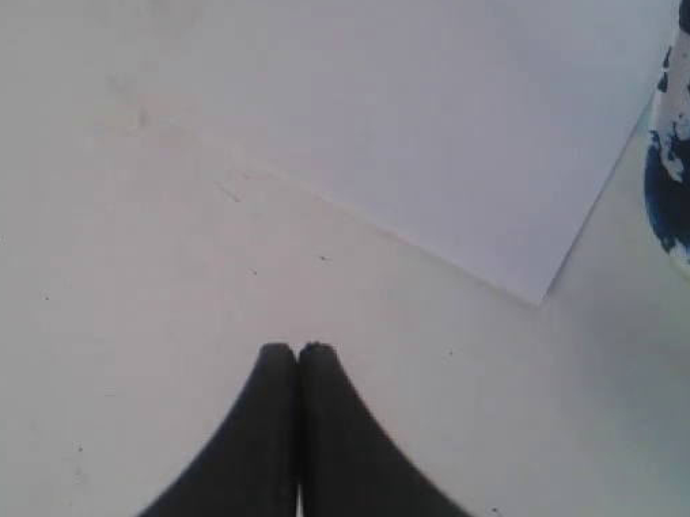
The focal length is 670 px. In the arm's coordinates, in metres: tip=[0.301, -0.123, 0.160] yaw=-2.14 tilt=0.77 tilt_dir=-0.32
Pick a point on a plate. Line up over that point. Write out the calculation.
Plate: at (683, 164)
Where the gripper would land: (378, 442)
Error right in the picture: about 0.118 m
Error up in the picture: about 0.096 m
Picture right, in the arm's axes = (cos(yaw), sin(yaw)) = (cos(-2.14), sin(-2.14)) = (-0.539, -0.842)
Picture up, in the arm's axes = (-sin(yaw), cos(yaw)) = (0.842, -0.539)
Move = error right * picture right + error up * picture up = 0.118 * (-0.539, -0.842) + 0.096 * (0.842, -0.539) = (0.017, -0.151) m
Goal = tip + move = (0.301, -0.123) + (0.017, -0.151) = (0.318, -0.274) m
Length of the move = sqrt(0.017^2 + (-0.151)^2) = 0.152 m
Lined up to begin with (within 0.02 m)? 0.152 >= 0.02, so no
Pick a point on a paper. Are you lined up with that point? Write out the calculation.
Paper: at (425, 83)
Where the gripper would land: (378, 442)
Error right in the picture: about 0.028 m
Error up in the picture: about 0.155 m
Picture right, in the arm's axes = (cos(yaw), sin(yaw)) = (cos(-2.14), sin(-2.14)) = (-0.539, -0.842)
Picture up, in the arm's axes = (-sin(yaw), cos(yaw)) = (0.842, -0.539)
Move = error right * picture right + error up * picture up = 0.028 * (-0.539, -0.842) + 0.155 * (0.842, -0.539) = (0.115, -0.107) m
Goal = tip + move = (0.301, -0.123) + (0.115, -0.107) = (0.416, -0.230) m
Length of the move = sqrt(0.115^2 + (-0.107)^2) = 0.157 m
Lined up (within 0.02 m)? 0.157 >= 0.02, so no
